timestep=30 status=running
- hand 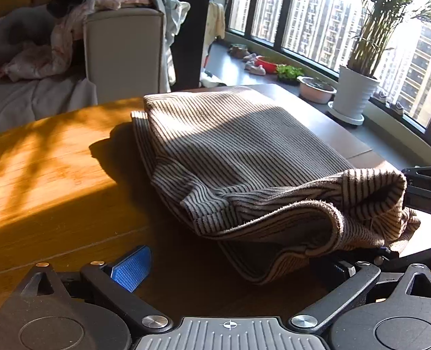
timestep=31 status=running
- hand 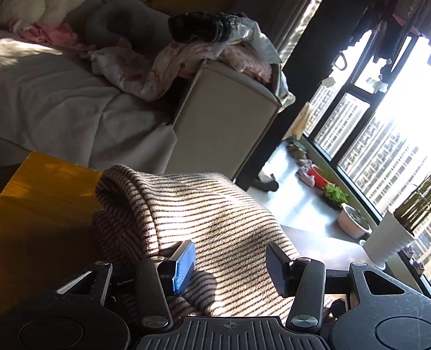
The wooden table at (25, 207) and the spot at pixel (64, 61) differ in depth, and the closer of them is the wooden table at (25, 207).
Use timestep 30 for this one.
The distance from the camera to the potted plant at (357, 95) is 1559 millimetres.
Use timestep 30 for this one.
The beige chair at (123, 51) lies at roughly 653 millimetres from the camera.
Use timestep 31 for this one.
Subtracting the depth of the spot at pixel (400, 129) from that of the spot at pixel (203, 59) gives -1445 millimetres.
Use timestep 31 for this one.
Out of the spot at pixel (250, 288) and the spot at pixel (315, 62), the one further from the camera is the spot at pixel (315, 62).
